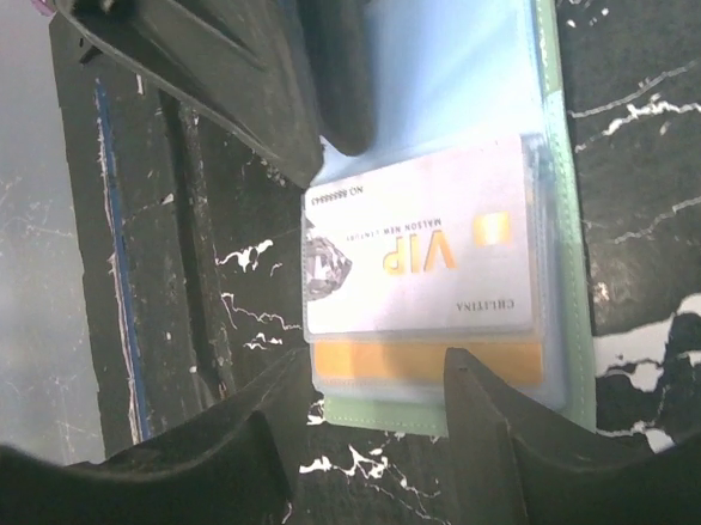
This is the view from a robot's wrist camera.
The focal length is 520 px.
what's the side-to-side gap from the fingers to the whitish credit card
Just about 0.012 m right.
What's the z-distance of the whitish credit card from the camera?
The whitish credit card sits about 0.164 m away.
